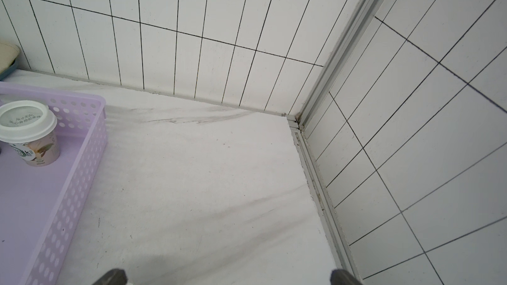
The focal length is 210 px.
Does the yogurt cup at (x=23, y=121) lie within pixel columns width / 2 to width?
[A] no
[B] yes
[A]
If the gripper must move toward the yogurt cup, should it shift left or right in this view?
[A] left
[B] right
[A]
